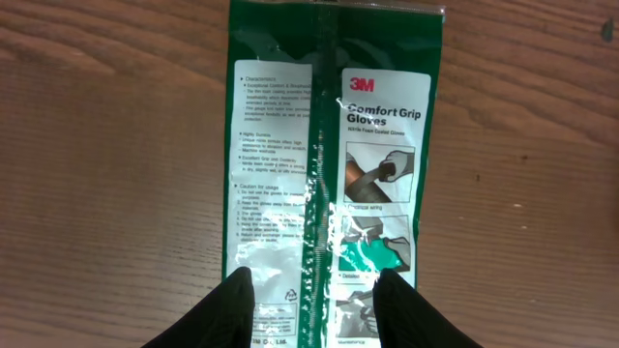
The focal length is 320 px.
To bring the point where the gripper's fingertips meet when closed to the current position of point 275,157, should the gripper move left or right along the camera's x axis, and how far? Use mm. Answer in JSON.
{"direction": "left", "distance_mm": 22}

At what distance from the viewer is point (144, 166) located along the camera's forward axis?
20.7 centimetres

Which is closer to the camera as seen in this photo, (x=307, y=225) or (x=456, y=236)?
(x=307, y=225)

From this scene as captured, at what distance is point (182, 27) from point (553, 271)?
0.32 meters

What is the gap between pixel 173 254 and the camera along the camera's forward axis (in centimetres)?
21.3

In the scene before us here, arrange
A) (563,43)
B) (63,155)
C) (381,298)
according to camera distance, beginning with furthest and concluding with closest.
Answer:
(563,43) > (63,155) > (381,298)

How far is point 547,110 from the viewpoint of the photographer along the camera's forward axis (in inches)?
8.90

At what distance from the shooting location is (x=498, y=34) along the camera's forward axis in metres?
0.22

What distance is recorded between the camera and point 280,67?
7.74 inches

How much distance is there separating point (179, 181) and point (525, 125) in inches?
9.74

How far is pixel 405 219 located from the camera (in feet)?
0.71

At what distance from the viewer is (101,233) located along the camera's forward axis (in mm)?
208

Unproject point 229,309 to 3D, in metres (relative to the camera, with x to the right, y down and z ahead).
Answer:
(-0.019, 0.031, 0.072)

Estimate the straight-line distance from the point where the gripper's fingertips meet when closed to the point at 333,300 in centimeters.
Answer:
12.6

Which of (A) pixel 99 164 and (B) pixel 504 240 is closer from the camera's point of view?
(A) pixel 99 164

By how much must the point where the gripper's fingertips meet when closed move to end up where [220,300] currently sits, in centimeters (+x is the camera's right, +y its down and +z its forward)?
(-2.0, -0.5, -2.4)

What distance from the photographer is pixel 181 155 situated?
208 millimetres

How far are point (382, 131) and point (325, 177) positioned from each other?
48mm

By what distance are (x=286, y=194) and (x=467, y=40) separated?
0.541 feet

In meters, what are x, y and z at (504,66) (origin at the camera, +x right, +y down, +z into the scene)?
(0.136, -0.077, 0.221)

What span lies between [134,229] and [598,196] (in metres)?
0.34

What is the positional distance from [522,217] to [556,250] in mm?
39

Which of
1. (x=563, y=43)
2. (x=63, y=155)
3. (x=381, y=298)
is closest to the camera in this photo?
(x=381, y=298)

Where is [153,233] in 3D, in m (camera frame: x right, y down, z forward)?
(-0.107, 0.040, 0.211)

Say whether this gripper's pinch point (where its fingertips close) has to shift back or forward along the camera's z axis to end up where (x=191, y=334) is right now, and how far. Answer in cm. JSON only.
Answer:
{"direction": "back", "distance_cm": 3.8}

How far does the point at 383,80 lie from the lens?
20.0cm
